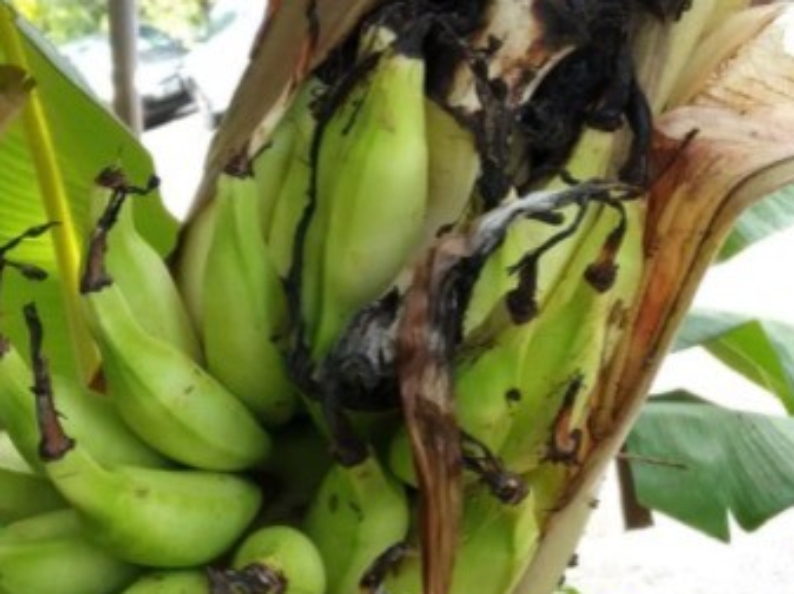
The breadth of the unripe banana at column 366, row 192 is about 4.5 centimetres.
